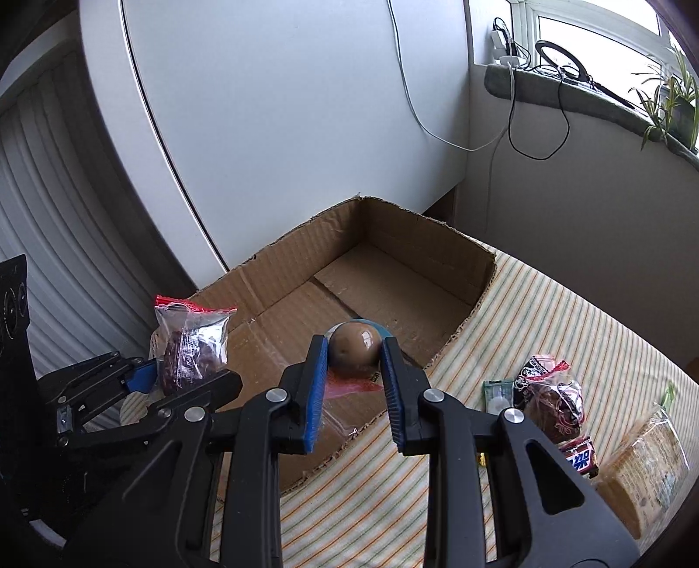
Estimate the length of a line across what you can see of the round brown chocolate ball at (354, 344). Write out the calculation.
Real span: about 2.5 cm
Opposite edges: (350, 376), (357, 321)
Span in pixels = sqrt((357 - 350)^2 + (376 - 321)^2) = 55 px
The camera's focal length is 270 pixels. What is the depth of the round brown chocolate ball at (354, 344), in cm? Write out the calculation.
Depth = focal length * real span / span in pixels = 270 * 2.5 / 55 = 12.3 cm
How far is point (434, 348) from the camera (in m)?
0.21
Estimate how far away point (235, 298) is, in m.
0.23
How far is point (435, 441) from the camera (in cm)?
6.3
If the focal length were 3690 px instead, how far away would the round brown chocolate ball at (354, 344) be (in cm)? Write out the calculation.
Depth = focal length * real span / span in pixels = 3690 * 2.5 / 55 = 167.7 cm
